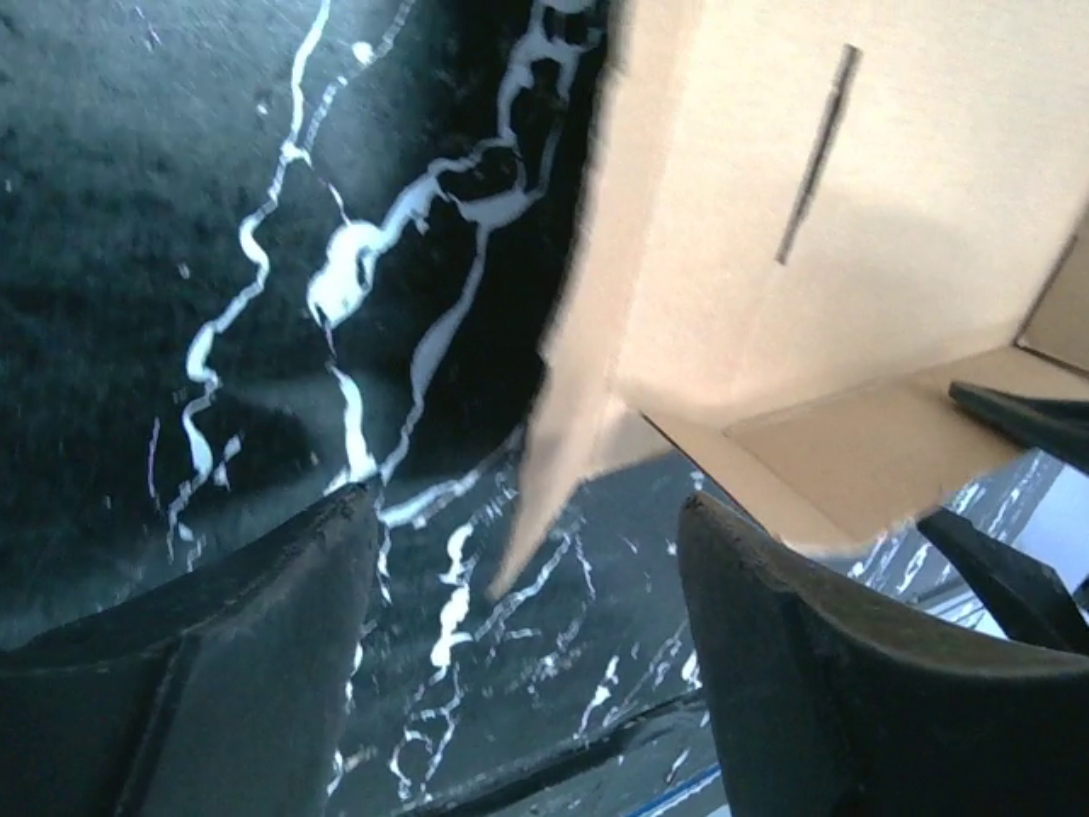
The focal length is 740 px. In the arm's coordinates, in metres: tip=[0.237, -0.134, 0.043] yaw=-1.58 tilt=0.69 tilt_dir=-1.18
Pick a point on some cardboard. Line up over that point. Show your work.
Cardboard: pixel (926, 191)
Where the gripper would land: (437, 424)
Error right in the picture ≈ 0.195 m
Error up in the picture ≈ 0.017 m
Picture right, in the arm's axes = (cos(yaw), sin(yaw)) = (cos(-1.58), sin(-1.58)) = (-0.009, -1.000)
Picture up, in the arm's axes = (-sin(yaw), cos(yaw)) = (1.000, -0.009)
Move = error right × picture right + error up × picture up = 0.195 × (-0.009, -1.000) + 0.017 × (1.000, -0.009) = (0.015, -0.195) m
Goal = tip + move = (0.237, -0.134) + (0.015, -0.195) = (0.252, -0.329) m
Length of the move = √(0.015² + (-0.195)²) = 0.196 m
Lined up before moving (within 0.02 m)? 0.196 ≥ 0.02, so no
